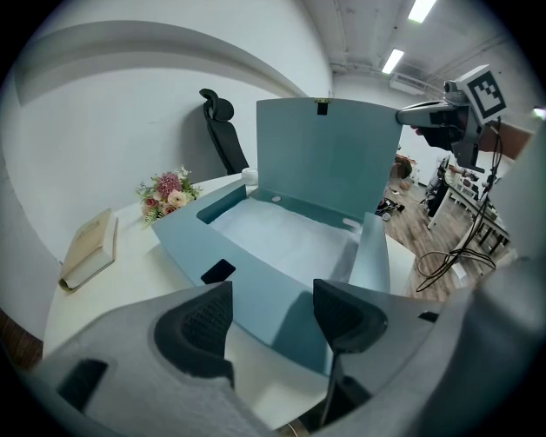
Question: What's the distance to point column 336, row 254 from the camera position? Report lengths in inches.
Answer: about 7.6 in

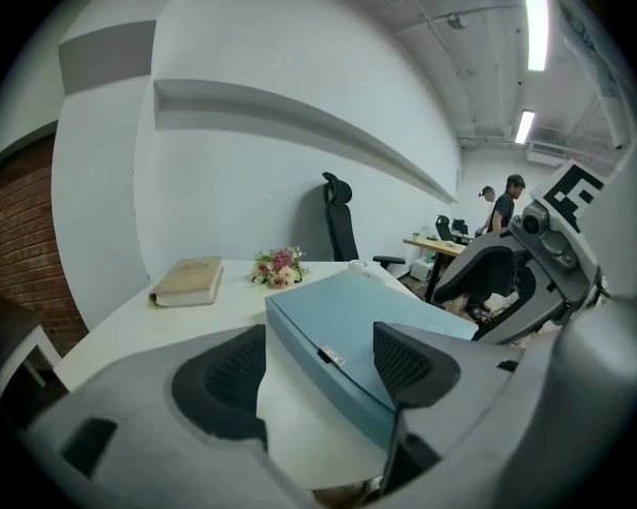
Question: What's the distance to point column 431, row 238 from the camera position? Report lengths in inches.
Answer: about 60.6 in

